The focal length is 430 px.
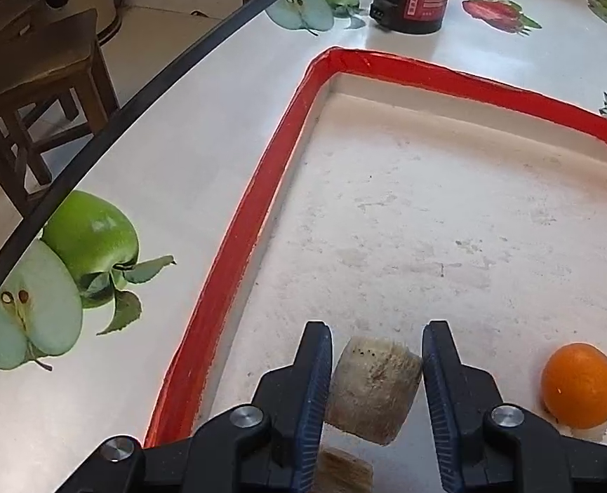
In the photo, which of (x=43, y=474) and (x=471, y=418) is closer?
(x=471, y=418)

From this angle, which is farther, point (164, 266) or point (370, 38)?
point (370, 38)

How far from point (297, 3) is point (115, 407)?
0.274m

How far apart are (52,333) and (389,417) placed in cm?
13.9

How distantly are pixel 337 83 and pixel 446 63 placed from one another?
0.093 meters

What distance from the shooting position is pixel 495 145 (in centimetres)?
22.3

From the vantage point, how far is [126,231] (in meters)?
0.187

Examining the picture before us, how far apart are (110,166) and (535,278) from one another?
208mm

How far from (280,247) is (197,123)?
0.083 metres

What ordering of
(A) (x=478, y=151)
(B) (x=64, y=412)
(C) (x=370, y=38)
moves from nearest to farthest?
(B) (x=64, y=412)
(A) (x=478, y=151)
(C) (x=370, y=38)

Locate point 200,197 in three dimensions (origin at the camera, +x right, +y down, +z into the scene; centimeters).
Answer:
(-5.0, -2.3, 20.2)

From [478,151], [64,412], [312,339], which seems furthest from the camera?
[478,151]

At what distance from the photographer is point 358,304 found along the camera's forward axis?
0.574 ft

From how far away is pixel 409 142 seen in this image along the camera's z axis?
22.3cm

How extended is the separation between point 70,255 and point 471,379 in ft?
0.544

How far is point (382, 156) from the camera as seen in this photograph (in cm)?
21.7

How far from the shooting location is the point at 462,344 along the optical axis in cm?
16.4

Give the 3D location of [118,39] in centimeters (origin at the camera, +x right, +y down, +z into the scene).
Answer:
(-85.2, -88.0, 163.0)

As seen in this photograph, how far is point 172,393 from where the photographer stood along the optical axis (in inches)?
5.08

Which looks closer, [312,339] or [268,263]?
[312,339]

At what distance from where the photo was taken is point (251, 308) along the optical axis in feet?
0.573

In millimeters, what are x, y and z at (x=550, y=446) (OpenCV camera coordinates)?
(44, 39, 65)

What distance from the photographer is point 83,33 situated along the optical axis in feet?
2.718
